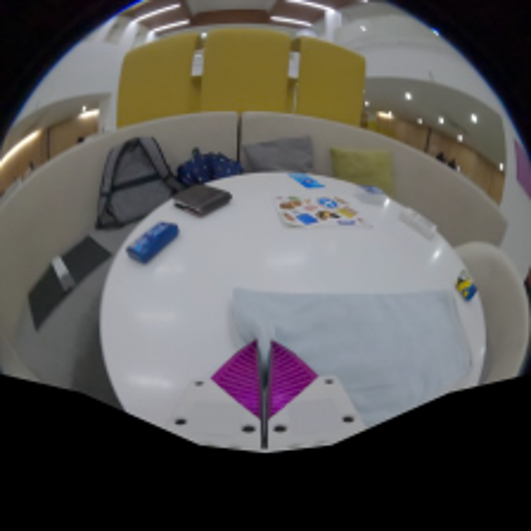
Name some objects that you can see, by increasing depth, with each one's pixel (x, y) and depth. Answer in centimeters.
light blue towel: [392, 352], 19.2 cm
blue snack packet: [155, 240], 31.2 cm
dark brown wallet: [200, 200], 42.6 cm
sticker sheet: [297, 212], 44.9 cm
blue snack packet: [306, 181], 61.1 cm
gray backpack: [136, 181], 81.2 cm
yellow green cushion: [359, 167], 104.4 cm
gray cushion: [292, 155], 104.9 cm

